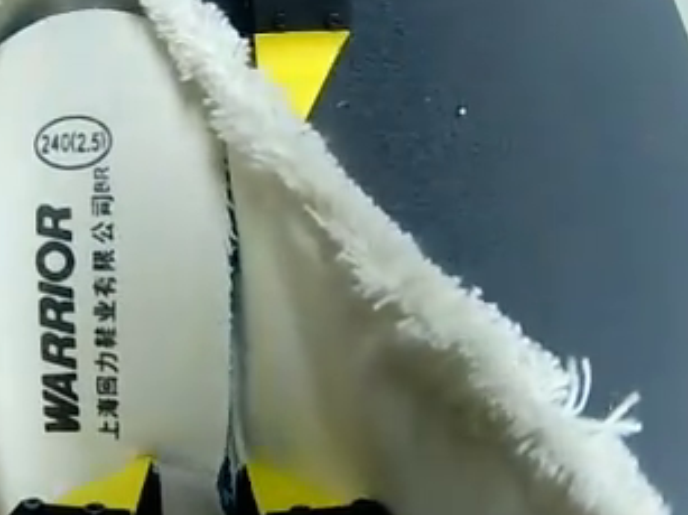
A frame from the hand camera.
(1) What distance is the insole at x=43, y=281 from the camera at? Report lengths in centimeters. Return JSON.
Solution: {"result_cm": 8.0}
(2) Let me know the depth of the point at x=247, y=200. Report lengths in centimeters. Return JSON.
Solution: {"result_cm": 8.8}
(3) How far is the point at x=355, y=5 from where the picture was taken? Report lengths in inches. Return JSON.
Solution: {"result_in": 5.2}
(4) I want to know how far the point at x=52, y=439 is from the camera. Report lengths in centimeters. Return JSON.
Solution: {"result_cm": 7.9}
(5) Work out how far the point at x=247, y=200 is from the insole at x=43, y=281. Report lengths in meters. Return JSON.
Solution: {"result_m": 0.044}
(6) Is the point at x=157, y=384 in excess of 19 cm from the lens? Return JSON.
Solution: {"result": false}
